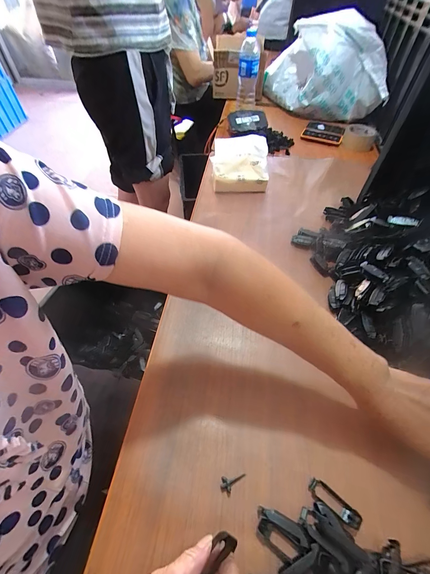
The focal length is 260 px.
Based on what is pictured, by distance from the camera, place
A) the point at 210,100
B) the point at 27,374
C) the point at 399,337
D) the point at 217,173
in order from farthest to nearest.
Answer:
the point at 210,100 > the point at 217,173 > the point at 399,337 > the point at 27,374

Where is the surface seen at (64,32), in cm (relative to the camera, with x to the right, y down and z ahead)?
(-35.0, -59.3, 61.2)

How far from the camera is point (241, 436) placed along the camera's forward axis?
0.337 m

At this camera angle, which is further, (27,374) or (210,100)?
(210,100)

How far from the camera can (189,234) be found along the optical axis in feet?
0.775

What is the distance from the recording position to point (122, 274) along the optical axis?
238 mm

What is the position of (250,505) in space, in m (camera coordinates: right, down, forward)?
(0.039, 0.243, 0.292)

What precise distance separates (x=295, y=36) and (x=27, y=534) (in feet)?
5.393

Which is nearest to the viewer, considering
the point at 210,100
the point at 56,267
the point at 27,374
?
the point at 56,267

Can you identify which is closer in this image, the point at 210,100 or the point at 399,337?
the point at 399,337

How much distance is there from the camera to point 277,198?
27.32 inches

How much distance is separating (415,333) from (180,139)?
1.639 metres

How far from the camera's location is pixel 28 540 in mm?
295

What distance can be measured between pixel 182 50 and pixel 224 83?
38.5 centimetres

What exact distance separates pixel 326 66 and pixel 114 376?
3.998ft

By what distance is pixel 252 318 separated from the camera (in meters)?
0.269

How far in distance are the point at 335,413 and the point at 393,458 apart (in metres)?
0.076

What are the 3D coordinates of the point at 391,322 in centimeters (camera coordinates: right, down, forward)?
(25.4, 5.1, 37.8)

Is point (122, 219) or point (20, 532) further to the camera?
point (20, 532)

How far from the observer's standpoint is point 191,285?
253mm

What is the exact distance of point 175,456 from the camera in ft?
1.036

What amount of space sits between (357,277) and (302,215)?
236 millimetres

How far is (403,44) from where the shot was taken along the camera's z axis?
873mm
